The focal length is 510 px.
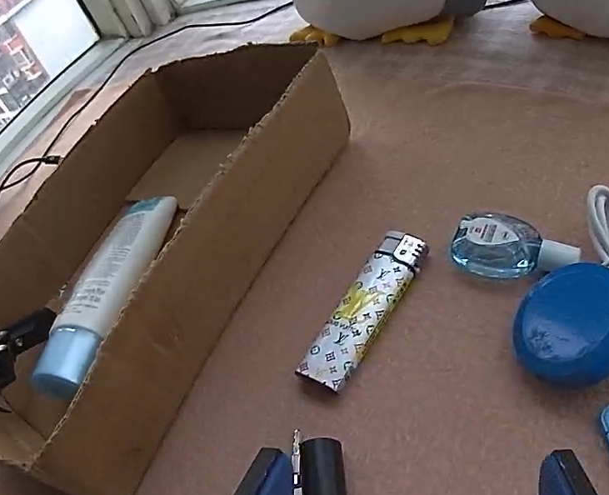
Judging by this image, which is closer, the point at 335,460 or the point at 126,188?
the point at 335,460

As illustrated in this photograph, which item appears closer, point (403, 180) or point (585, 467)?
point (585, 467)

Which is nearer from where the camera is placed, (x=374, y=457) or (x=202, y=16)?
(x=374, y=457)

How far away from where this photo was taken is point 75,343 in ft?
0.772

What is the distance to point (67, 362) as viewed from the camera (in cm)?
22.9

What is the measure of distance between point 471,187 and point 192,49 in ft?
1.399

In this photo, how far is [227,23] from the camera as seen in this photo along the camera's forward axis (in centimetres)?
55.4

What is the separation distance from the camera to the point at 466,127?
28.8 cm

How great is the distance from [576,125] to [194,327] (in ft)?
0.754

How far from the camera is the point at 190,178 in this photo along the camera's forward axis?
1.144ft

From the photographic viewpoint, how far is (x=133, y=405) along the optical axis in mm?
203

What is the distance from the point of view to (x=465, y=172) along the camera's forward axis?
263 mm

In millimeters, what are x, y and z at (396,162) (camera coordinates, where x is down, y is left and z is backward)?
(-49, -51, -287)

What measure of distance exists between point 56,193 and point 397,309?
0.246 m

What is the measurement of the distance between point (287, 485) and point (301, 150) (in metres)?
0.197

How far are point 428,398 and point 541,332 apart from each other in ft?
0.168

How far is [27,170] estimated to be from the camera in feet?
1.755

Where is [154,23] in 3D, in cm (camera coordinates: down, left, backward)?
(-33.2, 23.3, -69.3)

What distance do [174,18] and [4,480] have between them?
63.2cm

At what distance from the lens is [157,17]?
2.220 feet

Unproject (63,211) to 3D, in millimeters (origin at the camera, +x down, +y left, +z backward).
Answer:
(-30, 169, -331)

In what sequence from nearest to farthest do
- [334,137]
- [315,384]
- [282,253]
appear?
1. [315,384]
2. [282,253]
3. [334,137]

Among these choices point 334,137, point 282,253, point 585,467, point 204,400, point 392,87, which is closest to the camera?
point 585,467
